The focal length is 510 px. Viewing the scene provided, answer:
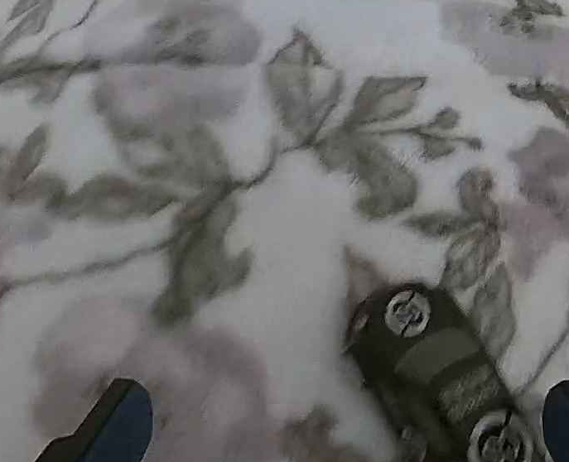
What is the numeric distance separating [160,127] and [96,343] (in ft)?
0.244

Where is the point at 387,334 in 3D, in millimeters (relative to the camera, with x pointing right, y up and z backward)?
(27, -27, -131)

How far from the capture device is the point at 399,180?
0.163 m

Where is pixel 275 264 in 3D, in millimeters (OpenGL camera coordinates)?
(-3, -10, -154)

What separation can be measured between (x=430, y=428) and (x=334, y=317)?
0.045 meters

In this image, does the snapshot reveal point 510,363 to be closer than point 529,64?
Yes

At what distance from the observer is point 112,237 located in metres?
0.157

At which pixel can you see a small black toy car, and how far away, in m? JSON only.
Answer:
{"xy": [444, 408], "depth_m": 0.114}

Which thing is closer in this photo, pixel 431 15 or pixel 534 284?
pixel 534 284

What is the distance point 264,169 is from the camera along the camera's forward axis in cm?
16.4

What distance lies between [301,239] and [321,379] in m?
0.043

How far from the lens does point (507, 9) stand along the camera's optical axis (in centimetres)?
19.3

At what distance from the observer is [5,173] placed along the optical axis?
0.542ft

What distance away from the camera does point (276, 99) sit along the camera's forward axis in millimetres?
172

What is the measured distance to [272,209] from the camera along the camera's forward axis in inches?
6.29

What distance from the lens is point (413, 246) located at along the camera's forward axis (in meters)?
0.156

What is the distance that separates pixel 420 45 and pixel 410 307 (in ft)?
0.322
